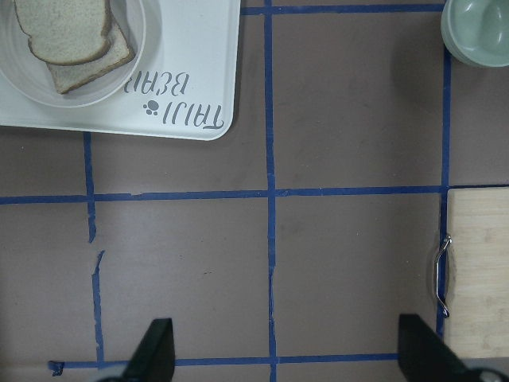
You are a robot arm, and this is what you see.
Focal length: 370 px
Please state the horizontal and vertical adjustment that aligns the gripper's axis with the bread located at (56, 25). I need it in millimeters. Use a full sentence.
Answer:
The sideways and vertical offset from the gripper's axis to the bread located at (56, 25) is 249 mm to the left and 221 mm up.
Distance the end effector must still advance to come level with the bread located at (56, 25), in millimeters? Use a full sentence.
Answer:
Depth-wise, along the approach, the bread located at (56, 25) lies in front of the fingers by 300 mm.
